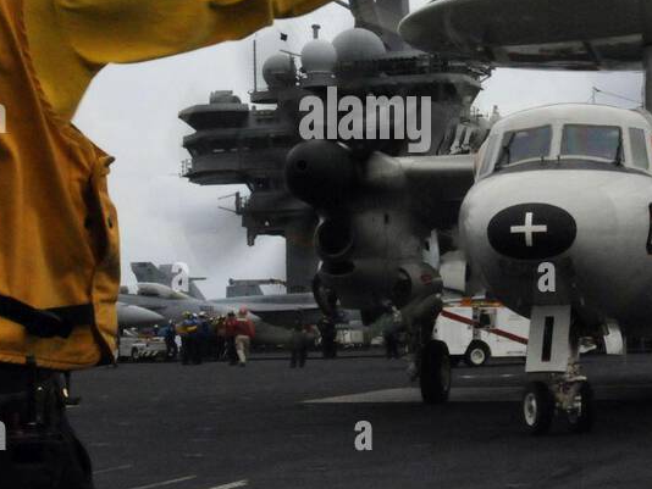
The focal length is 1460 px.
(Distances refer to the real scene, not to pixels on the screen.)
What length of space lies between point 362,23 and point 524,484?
199ft

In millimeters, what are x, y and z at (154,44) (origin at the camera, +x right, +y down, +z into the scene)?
(-315, -368, 2677)

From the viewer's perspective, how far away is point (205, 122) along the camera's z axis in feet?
254

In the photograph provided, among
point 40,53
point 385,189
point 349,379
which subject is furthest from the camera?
point 349,379

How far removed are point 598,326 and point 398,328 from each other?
6733mm

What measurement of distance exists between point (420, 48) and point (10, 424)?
1959 centimetres

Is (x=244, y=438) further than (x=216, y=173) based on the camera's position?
No

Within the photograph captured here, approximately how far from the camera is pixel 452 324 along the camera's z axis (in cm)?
4132

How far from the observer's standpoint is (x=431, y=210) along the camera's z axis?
2239cm

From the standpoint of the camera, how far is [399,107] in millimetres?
18873

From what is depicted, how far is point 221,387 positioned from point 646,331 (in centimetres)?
1490

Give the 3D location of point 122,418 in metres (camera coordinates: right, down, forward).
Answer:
(-2.93, 2.51, 21.29)

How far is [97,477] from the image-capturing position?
42.0 feet

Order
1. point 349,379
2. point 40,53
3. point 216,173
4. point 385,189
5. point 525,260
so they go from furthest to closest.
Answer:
point 216,173 > point 349,379 > point 385,189 > point 525,260 > point 40,53

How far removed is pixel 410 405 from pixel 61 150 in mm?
19733

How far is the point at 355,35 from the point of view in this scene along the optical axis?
221 feet

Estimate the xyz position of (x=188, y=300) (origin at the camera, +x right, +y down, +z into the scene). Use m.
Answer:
(-6.76, 2.75, 72.41)

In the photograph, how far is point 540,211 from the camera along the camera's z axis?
14931mm

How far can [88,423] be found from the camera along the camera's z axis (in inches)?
809

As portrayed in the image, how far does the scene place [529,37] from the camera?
22.2 meters

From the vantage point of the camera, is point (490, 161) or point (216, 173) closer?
point (490, 161)

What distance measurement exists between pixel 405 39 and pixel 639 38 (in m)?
3.88

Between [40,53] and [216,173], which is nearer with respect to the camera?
[40,53]
